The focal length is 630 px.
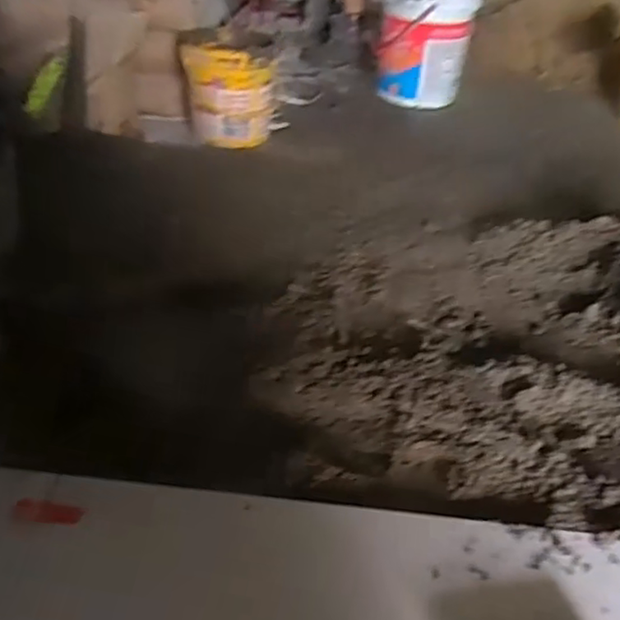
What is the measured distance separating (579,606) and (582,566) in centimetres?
4.9

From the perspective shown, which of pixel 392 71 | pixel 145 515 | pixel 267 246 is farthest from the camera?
pixel 392 71

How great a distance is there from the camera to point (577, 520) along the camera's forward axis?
0.754 meters

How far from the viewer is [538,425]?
0.930m

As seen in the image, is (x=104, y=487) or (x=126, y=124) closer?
(x=104, y=487)

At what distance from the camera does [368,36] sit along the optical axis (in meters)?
2.321

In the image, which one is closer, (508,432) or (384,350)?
(508,432)

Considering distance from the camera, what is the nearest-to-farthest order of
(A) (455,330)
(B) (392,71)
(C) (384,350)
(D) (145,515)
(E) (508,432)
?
(D) (145,515)
(E) (508,432)
(C) (384,350)
(A) (455,330)
(B) (392,71)

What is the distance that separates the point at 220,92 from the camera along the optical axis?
63.72 inches

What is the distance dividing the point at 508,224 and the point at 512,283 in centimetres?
15.3

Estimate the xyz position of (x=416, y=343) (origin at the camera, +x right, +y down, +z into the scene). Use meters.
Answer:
(0.174, 0.055, 1.015)

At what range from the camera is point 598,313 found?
113.4 cm

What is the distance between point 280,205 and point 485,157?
68.0 cm

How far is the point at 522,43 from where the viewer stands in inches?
93.56

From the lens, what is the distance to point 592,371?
963 mm

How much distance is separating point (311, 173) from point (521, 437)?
0.773 metres

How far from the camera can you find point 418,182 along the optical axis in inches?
61.44

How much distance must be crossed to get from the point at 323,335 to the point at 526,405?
0.338 meters

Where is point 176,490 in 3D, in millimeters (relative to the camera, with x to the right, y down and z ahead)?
(-165, 224, 766)

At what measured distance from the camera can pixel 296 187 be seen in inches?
53.62

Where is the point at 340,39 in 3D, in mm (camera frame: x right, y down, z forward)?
(111, -965, 2352)

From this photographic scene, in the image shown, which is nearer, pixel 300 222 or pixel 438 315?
pixel 438 315

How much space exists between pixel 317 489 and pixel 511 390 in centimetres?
37.4
